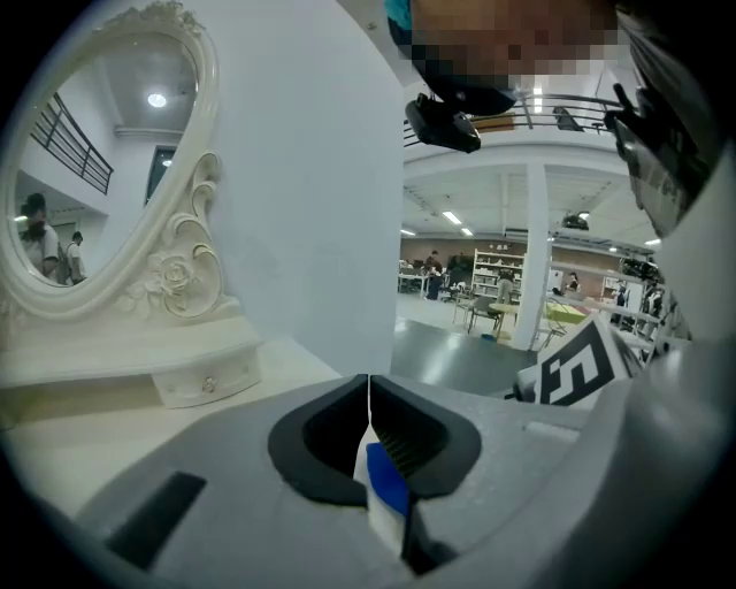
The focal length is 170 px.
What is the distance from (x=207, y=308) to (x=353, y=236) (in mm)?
466

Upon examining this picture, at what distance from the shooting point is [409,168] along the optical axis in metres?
2.63

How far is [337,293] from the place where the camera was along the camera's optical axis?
0.56m

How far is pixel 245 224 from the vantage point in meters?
0.33

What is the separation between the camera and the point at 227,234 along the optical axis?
300mm

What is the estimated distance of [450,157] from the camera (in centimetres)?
213.8

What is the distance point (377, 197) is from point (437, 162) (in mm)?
2589

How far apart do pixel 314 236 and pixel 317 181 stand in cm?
15.9

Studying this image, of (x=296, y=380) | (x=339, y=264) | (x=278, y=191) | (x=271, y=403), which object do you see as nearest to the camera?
(x=271, y=403)

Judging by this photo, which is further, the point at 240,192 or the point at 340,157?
the point at 340,157

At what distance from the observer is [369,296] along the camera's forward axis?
2.289ft

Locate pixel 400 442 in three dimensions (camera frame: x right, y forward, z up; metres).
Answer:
(0.017, 0.073, -0.078)

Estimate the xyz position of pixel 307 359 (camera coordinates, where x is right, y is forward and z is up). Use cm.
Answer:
(-13.3, 36.0, -14.9)

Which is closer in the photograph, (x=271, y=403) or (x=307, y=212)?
(x=271, y=403)

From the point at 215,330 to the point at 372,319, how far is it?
563 millimetres

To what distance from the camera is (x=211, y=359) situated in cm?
17.9

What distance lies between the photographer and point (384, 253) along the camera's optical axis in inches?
28.94
